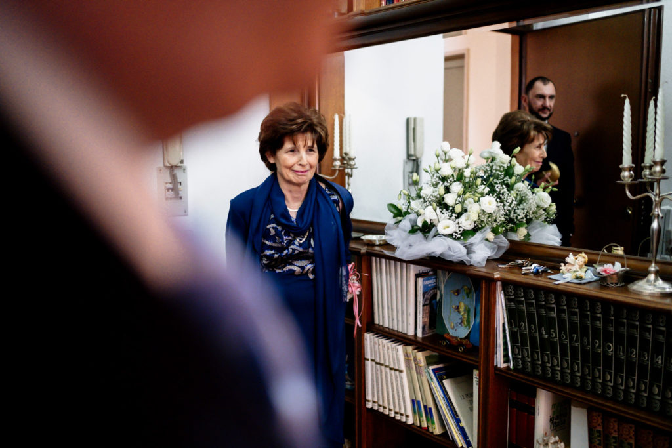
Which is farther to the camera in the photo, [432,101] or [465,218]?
[432,101]

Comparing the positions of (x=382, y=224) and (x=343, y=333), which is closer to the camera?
(x=343, y=333)

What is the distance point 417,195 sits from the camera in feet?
6.58

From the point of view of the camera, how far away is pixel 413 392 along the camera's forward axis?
6.87 feet

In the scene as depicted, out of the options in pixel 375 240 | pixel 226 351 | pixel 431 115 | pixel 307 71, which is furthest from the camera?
pixel 431 115

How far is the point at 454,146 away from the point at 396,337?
981mm

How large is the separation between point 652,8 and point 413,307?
122 cm

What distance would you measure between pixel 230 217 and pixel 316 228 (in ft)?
0.91

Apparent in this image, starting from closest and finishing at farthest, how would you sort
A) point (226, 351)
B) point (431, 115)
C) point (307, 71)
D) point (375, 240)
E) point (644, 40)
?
1. point (307, 71)
2. point (226, 351)
3. point (644, 40)
4. point (375, 240)
5. point (431, 115)

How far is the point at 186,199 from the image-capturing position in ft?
1.08

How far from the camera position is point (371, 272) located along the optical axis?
7.27ft

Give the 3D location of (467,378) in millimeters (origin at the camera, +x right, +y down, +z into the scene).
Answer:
(478, 561, 2033)

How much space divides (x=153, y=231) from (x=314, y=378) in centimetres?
152

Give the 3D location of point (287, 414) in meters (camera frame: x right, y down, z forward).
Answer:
(-0.03, 0.14, 0.40)

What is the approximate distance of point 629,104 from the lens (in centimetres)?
162

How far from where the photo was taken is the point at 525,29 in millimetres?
2219

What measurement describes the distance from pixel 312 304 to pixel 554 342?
28.9 inches

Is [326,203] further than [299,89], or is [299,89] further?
[326,203]

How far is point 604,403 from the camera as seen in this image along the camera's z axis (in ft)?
4.89

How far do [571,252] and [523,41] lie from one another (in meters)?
0.98

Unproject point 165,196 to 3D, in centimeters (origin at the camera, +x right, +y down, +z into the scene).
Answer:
(-8, -1, 26)

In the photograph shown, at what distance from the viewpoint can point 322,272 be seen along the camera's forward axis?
5.81 feet

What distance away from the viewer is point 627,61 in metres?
1.83
